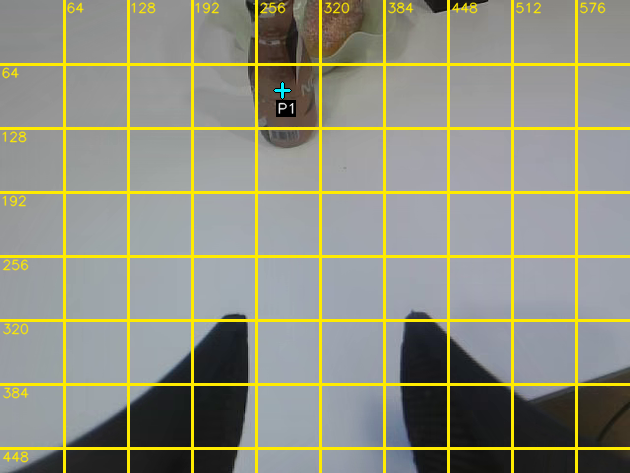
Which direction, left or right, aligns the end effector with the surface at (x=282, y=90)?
Left.

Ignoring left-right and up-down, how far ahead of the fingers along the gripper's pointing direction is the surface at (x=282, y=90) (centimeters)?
32.4 centimetres.

